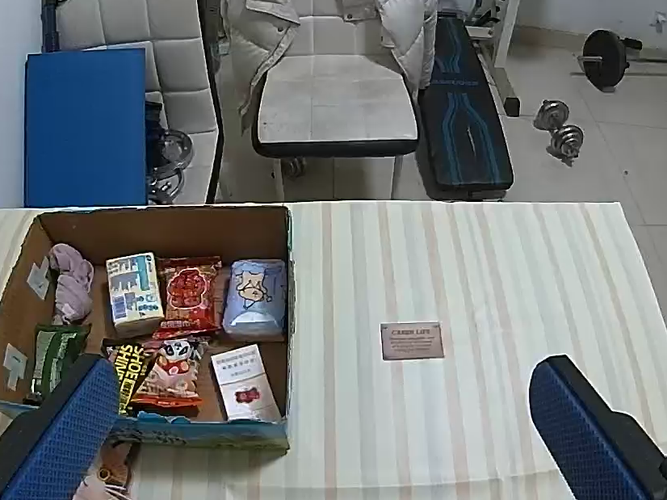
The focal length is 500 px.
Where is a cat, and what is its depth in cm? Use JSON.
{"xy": [97, 493], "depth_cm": 44.4}
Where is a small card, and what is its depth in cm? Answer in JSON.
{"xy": [412, 339], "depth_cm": 57.1}
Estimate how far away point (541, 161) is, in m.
1.768
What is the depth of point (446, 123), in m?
1.678
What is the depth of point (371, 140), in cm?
122.7
